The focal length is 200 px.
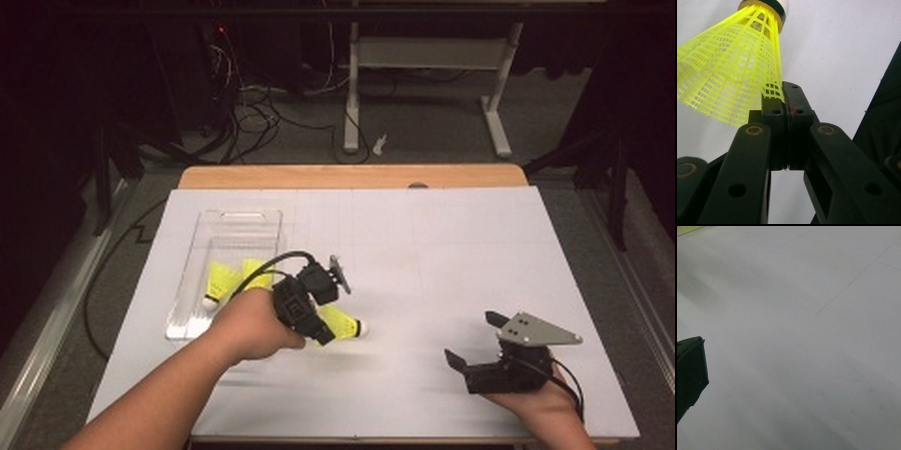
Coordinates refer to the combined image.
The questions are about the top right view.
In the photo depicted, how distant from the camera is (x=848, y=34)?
0.202 m

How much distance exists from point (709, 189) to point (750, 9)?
3.60 inches

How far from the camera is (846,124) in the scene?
21.3 centimetres

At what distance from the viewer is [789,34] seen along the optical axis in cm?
18.2

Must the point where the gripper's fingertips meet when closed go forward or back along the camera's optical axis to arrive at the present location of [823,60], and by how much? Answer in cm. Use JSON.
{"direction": "forward", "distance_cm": 8.9}

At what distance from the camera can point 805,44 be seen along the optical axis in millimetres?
189

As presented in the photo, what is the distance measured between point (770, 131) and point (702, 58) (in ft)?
0.184

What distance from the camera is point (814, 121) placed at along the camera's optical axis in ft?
0.295

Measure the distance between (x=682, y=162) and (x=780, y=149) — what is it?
0.042 meters

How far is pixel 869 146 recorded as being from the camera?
289 millimetres

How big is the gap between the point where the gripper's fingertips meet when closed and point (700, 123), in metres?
0.092

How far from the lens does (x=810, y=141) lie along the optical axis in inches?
3.21

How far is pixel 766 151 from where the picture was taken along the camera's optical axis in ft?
0.221

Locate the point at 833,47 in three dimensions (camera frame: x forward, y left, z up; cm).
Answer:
(19.8, -4.2, 6.2)

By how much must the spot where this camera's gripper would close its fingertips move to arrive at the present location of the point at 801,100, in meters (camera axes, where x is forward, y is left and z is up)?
(-0.007, -0.012, 0.001)

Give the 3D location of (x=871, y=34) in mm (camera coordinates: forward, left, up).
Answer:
(210, -82, 77)

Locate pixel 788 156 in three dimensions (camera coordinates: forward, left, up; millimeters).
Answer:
(91, 0, -20)

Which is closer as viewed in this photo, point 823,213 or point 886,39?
point 823,213

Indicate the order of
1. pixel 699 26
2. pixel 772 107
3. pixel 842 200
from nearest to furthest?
pixel 842 200
pixel 772 107
pixel 699 26

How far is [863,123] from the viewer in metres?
0.290

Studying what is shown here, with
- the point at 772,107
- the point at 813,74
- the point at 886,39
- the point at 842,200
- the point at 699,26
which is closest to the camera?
the point at 842,200

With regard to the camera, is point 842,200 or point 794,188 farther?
point 794,188

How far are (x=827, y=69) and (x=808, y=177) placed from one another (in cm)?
13.5

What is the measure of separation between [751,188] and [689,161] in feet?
0.075

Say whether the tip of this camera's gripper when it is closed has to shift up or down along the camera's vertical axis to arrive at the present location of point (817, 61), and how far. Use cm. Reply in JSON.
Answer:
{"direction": "up", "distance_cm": 4.3}

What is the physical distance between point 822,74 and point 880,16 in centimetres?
8.6

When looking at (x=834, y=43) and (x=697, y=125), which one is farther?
(x=834, y=43)
